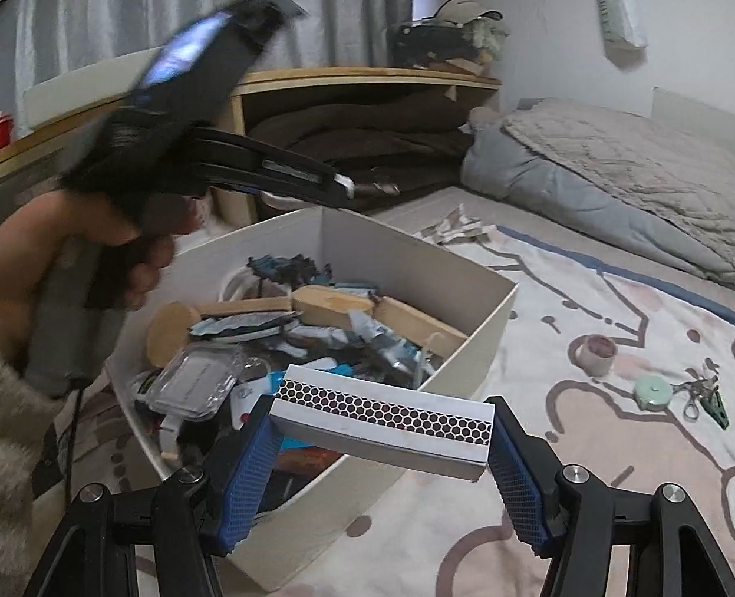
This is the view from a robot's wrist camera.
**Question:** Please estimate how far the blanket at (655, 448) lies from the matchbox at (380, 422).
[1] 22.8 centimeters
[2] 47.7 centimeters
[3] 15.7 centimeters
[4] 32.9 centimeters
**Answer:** [4]

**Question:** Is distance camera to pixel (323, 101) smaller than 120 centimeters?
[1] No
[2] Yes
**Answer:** [2]

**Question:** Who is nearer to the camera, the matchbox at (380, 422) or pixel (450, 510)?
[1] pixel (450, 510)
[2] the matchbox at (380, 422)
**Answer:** [2]

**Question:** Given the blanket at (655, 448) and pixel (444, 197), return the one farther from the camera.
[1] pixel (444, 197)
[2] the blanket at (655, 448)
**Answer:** [1]

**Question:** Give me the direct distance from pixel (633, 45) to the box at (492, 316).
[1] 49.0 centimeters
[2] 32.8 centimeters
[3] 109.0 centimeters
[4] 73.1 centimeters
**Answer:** [3]

